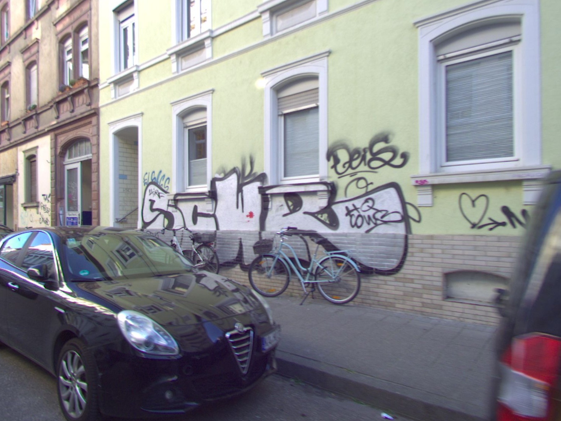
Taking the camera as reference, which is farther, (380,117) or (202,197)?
(202,197)

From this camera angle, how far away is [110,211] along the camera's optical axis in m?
10.2

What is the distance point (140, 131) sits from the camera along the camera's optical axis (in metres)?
9.30

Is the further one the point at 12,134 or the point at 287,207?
the point at 12,134

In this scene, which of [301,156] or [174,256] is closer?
[174,256]

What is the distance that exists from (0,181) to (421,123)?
663 inches

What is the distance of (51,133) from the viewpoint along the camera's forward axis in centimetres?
1240

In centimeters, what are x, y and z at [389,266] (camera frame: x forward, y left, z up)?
(547, -151, -76)

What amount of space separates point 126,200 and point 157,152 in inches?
93.4

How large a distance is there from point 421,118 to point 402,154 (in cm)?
51

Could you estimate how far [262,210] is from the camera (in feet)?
22.9

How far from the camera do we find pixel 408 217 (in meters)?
5.40

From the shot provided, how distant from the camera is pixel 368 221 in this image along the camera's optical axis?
5.78m

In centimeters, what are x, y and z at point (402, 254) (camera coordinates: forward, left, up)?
(539, -167, -59)

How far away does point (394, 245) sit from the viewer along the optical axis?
18.0 ft

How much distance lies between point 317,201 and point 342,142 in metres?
0.99

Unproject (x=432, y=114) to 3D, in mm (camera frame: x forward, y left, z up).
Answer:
(5259, -2012, 1237)

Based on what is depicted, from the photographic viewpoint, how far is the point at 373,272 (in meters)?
5.66

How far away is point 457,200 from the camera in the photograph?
16.7 ft

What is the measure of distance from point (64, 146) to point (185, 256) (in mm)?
10154

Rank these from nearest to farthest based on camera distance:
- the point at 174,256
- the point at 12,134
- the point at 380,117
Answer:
the point at 174,256 < the point at 380,117 < the point at 12,134

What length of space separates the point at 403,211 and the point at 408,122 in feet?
3.93

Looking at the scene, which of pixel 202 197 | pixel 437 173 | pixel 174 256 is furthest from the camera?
pixel 202 197
